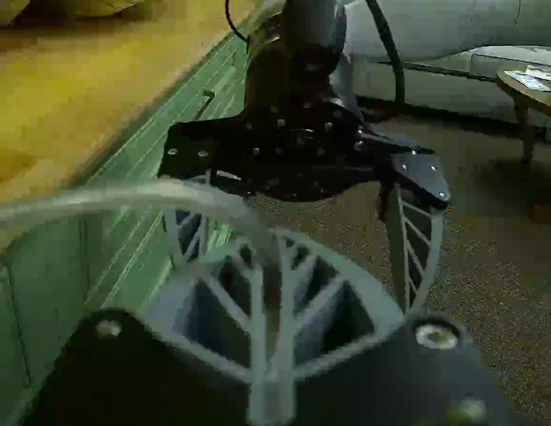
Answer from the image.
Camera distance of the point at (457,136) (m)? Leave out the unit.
2.59
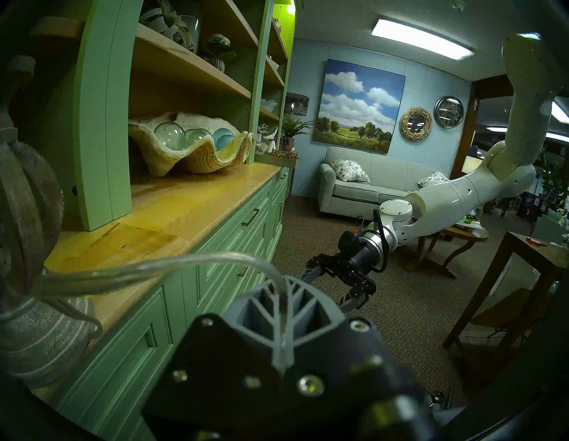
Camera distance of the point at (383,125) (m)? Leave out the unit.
3.06
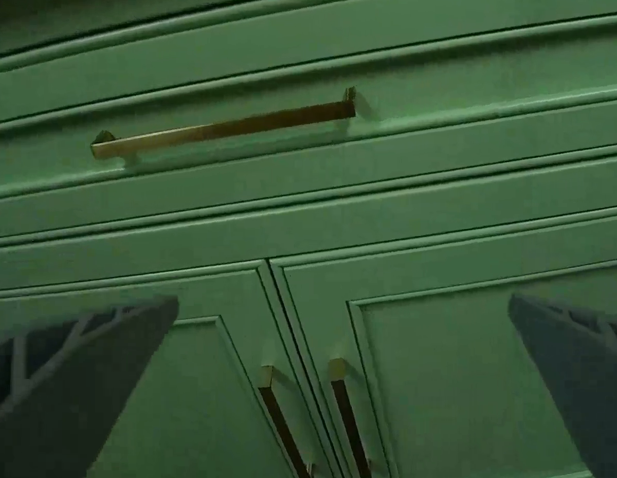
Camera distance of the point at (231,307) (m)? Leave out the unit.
0.40
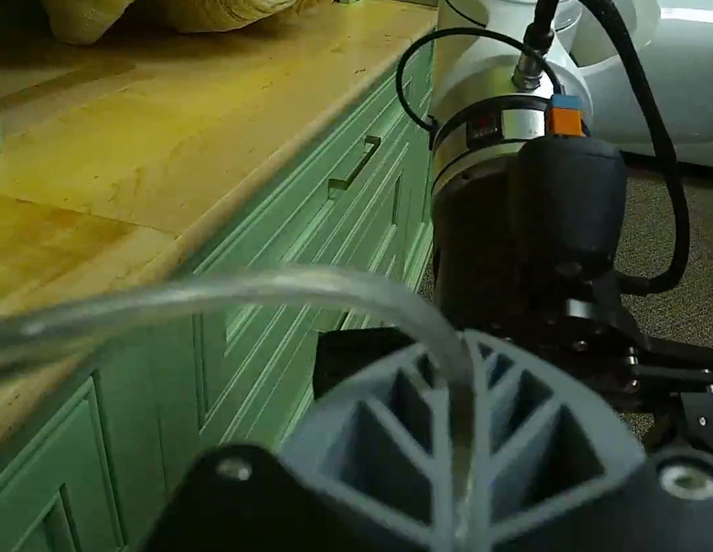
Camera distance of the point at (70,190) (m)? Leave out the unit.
0.39
